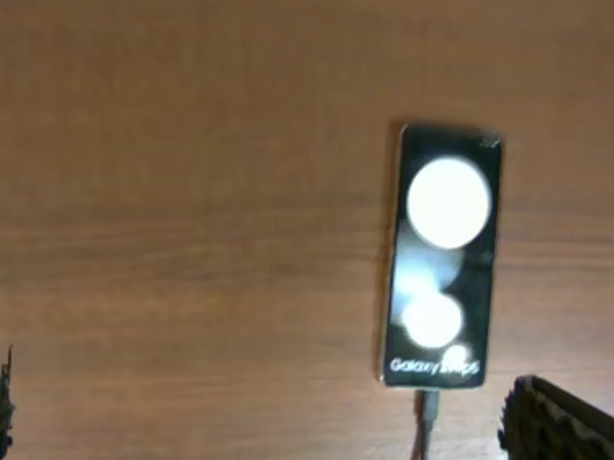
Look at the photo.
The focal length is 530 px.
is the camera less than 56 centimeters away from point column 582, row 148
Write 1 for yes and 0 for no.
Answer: 1
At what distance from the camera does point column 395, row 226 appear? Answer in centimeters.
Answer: 33 centimeters
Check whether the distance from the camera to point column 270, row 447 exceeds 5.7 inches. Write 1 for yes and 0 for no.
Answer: 1
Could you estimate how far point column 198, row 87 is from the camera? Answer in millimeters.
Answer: 299 millimeters
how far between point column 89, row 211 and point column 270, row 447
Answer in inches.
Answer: 7 inches
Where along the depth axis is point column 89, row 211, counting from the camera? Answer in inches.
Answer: 11 inches
